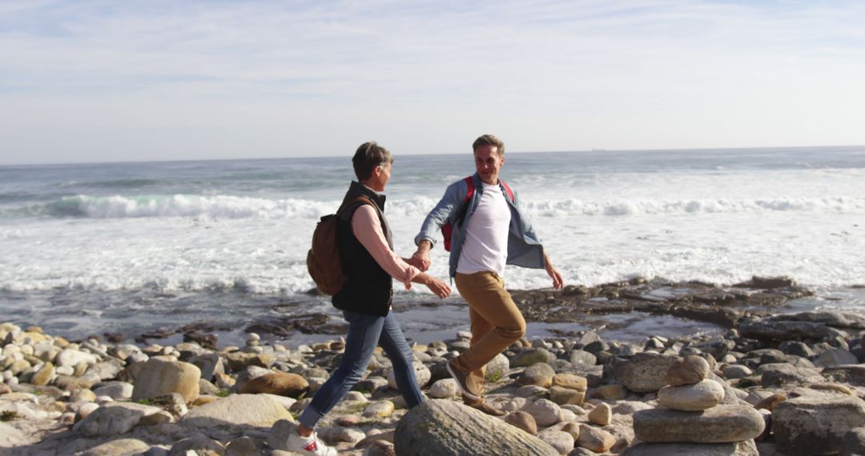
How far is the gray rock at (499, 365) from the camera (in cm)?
623.2
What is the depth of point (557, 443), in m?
4.09
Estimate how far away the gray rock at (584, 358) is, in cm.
682.4
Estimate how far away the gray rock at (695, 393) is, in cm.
384.0
